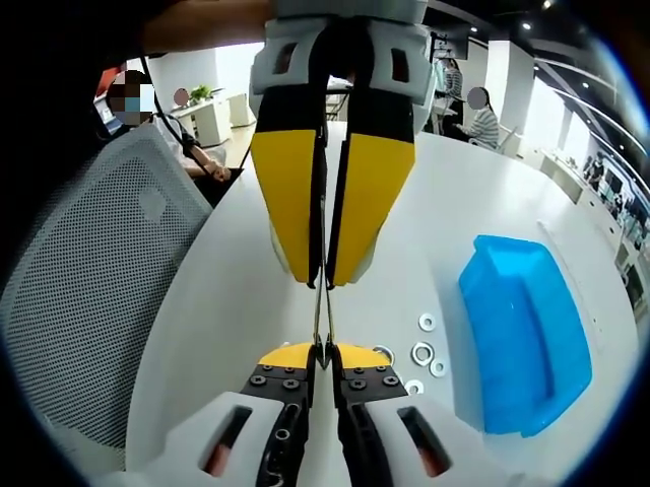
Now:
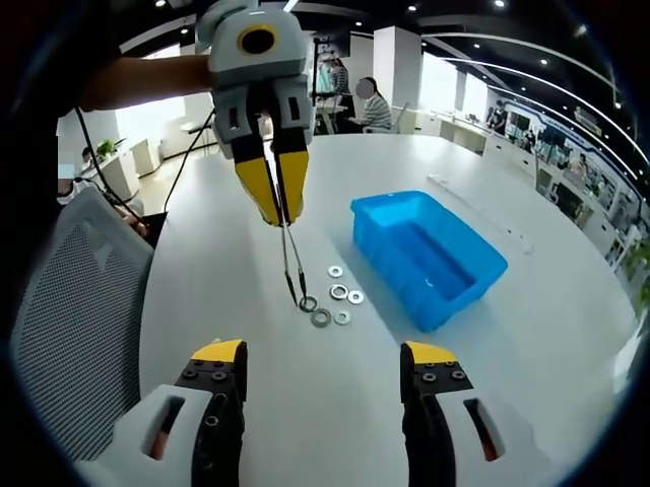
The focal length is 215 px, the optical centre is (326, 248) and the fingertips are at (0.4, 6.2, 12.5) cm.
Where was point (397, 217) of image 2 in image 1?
[512, 270]
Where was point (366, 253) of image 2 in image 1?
[470, 308]
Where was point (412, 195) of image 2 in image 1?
[536, 248]
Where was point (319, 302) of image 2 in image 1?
[394, 362]
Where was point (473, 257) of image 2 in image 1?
[567, 354]
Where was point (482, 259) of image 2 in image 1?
[574, 361]
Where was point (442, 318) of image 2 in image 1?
[512, 429]
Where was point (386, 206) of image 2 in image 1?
[508, 253]
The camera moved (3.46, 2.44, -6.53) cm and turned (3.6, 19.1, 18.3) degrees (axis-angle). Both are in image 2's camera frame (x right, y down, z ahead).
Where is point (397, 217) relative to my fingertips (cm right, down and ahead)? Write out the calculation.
Same point in image 1: (512, 270)
Lens distortion: too large to triangulate
Depth ≈ 28.9 cm
Right of the camera ≈ 10.1 cm
Down from the camera ≈ -4.3 cm
Offset = (right, down, depth) − fingertips = (10.1, -4.3, 28.9) − (0.4, 6.2, 12.5) = (9.7, -10.5, 16.4) cm
Between the fingers? no
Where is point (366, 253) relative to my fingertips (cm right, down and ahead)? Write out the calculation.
Same point in image 1: (470, 308)
Lens distortion: too large to triangulate
Depth ≈ 25.1 cm
Right of the camera = (x − centre x) × depth ÷ focal length = (366 − 326) × 25.1 ÷ 215 = 4.7 cm
Down from the camera = (y − centre y) × depth ÷ focal length = (253 − 248) × 25.1 ÷ 215 = 0.6 cm
Offset = (right, down, depth) − fingertips = (4.7, 0.6, 25.1) − (0.4, 6.2, 12.5) = (4.3, -5.6, 12.6) cm
Between the fingers? no
